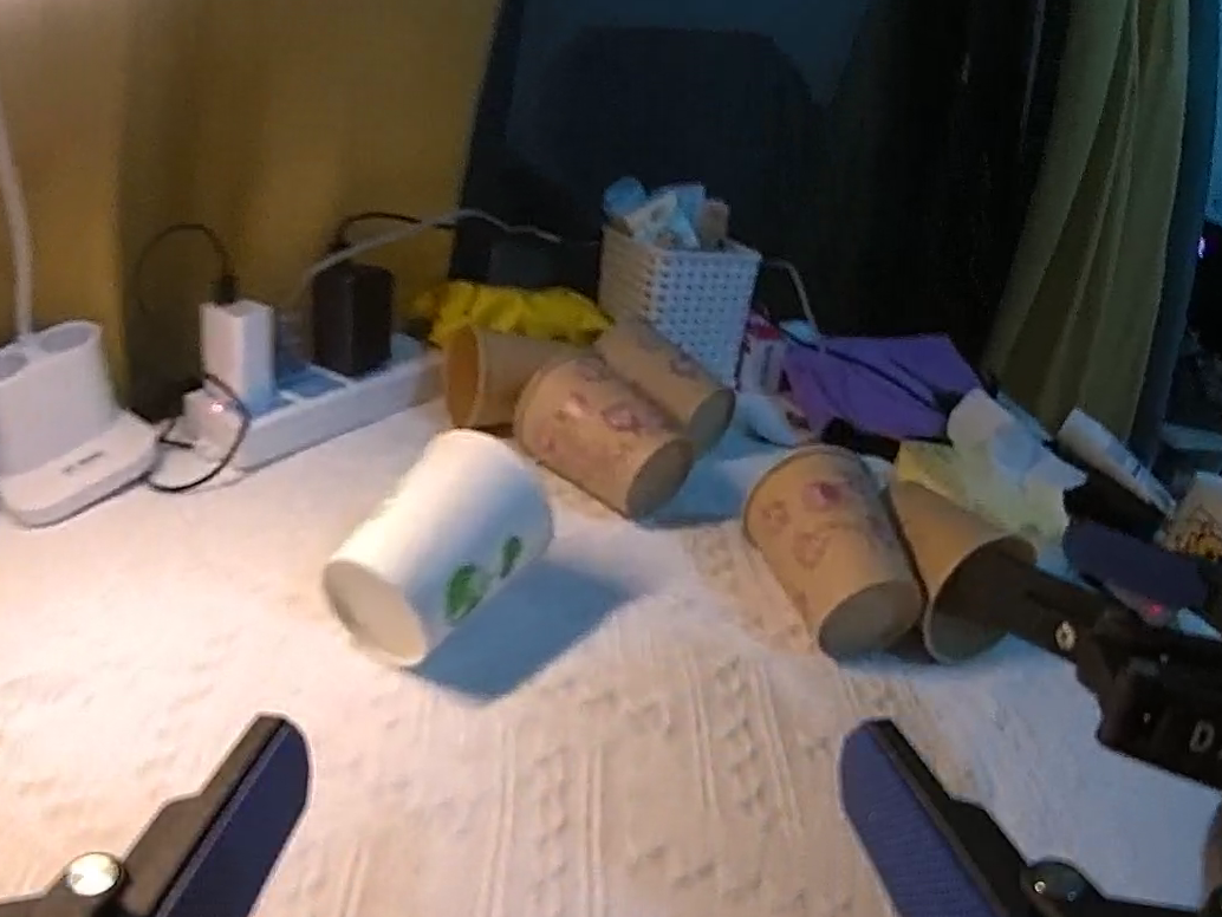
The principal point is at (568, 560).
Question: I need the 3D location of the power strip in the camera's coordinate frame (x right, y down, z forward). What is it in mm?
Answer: [-152, -88, 432]

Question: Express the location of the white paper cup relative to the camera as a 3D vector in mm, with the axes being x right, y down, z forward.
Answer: [-47, 3, 273]

